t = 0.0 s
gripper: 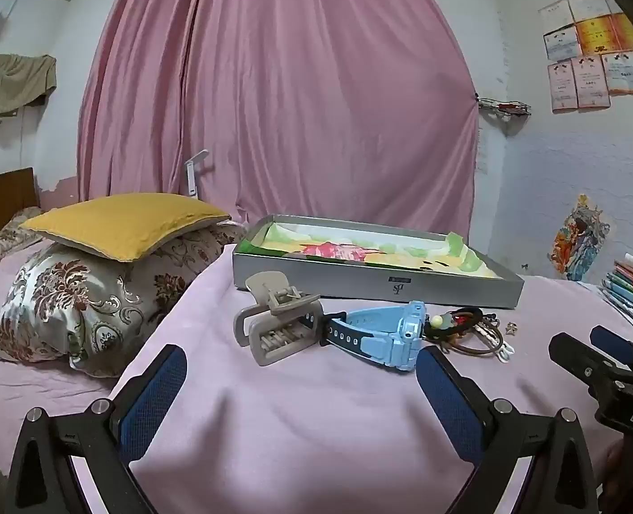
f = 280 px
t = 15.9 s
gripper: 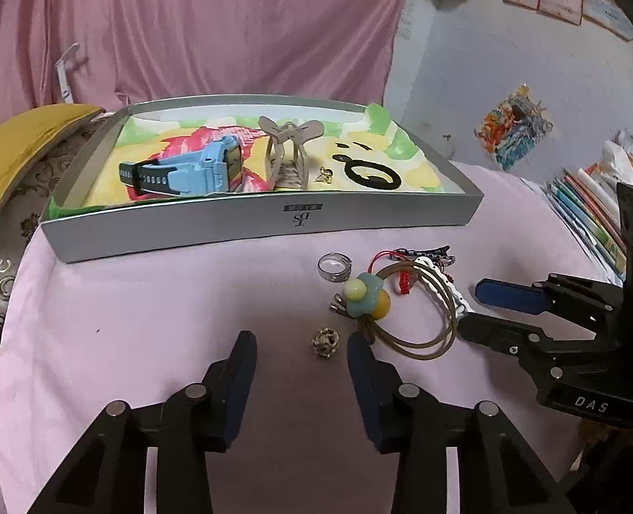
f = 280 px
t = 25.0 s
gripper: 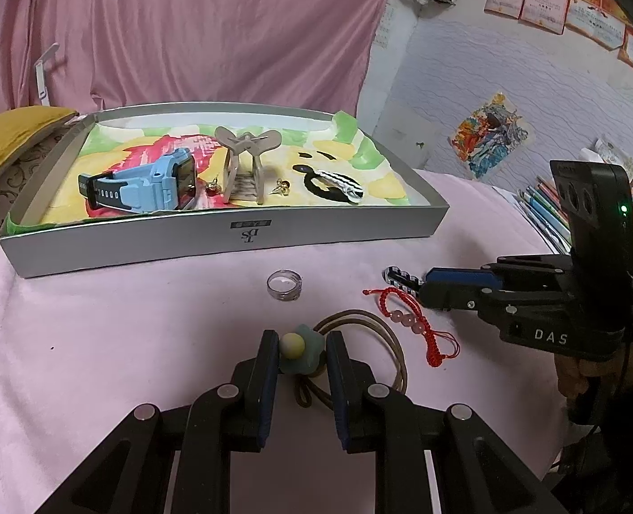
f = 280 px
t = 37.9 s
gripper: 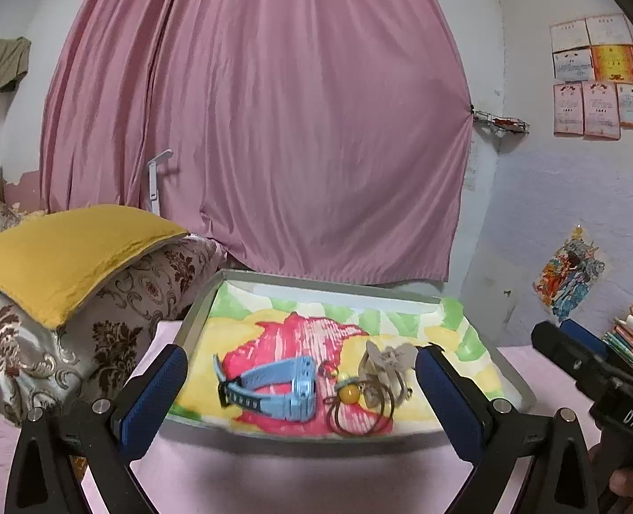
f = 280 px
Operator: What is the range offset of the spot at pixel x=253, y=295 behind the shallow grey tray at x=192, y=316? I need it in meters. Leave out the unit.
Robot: 0.111
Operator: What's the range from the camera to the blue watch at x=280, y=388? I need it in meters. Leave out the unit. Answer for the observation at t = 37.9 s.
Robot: 0.202
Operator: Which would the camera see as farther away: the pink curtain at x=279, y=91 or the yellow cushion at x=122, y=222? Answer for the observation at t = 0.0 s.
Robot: pink curtain
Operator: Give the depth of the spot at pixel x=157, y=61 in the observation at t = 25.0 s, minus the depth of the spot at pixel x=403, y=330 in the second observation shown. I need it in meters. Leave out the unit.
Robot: 0.652
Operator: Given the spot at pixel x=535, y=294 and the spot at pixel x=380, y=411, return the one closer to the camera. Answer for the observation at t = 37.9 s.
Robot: spot at pixel x=380, y=411
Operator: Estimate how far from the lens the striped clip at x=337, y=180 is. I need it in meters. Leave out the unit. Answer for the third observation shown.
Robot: 0.259
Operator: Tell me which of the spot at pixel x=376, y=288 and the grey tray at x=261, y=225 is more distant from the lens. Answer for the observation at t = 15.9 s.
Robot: grey tray at x=261, y=225
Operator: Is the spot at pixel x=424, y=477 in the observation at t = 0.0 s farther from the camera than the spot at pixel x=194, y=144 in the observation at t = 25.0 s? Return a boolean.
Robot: False
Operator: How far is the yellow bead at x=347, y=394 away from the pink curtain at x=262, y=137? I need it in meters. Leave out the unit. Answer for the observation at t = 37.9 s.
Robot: 1.194
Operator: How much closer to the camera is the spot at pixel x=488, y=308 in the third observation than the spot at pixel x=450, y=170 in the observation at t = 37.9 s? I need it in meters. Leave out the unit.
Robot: 1.106
